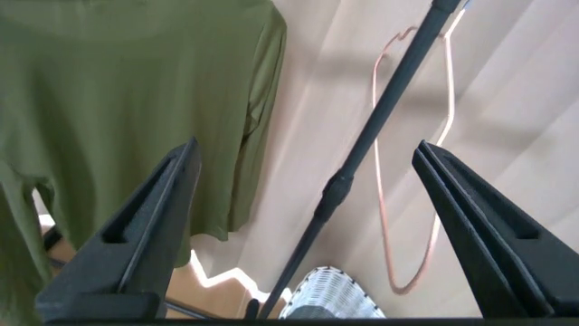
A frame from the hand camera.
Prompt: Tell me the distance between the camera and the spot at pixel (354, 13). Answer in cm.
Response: It's about 50.5 centimetres away.

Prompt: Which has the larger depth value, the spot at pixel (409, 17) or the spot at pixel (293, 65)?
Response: The spot at pixel (293, 65) is deeper.

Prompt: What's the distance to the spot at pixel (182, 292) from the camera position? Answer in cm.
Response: Depth: 95.7 centimetres.

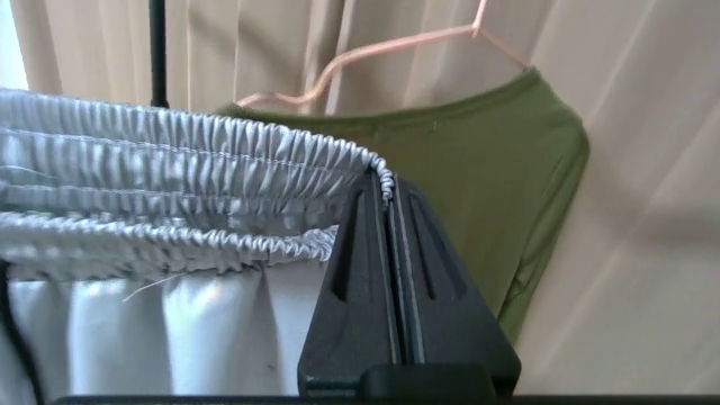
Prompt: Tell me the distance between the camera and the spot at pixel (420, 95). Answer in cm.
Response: It's about 49.3 centimetres away.

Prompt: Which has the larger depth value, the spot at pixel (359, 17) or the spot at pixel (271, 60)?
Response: The spot at pixel (271, 60) is deeper.

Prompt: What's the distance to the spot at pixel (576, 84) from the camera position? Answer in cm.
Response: Depth: 41.4 centimetres.

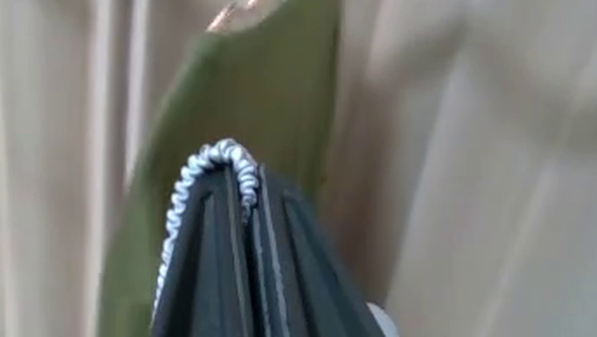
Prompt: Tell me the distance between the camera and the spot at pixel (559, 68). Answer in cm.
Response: It's about 55.4 centimetres away.

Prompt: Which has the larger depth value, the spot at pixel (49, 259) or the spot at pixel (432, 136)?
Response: The spot at pixel (49, 259) is deeper.

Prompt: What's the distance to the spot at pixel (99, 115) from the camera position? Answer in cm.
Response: Depth: 66.8 centimetres.

